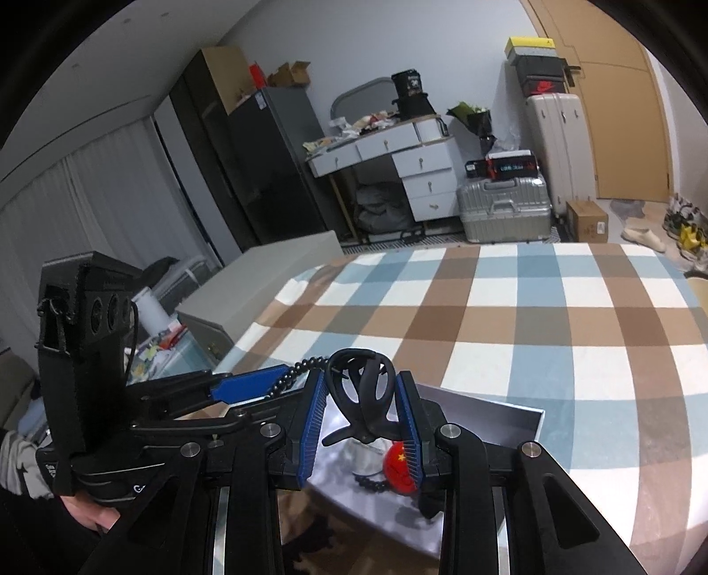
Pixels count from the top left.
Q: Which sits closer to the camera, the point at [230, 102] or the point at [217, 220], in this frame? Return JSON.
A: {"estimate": "point at [230, 102]"}
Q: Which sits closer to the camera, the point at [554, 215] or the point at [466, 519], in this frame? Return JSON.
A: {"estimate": "point at [466, 519]"}
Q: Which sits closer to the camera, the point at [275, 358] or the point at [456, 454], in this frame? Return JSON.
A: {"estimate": "point at [456, 454]"}
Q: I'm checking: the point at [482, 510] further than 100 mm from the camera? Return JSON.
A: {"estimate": false}
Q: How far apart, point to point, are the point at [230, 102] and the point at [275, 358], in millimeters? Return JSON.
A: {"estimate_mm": 2407}
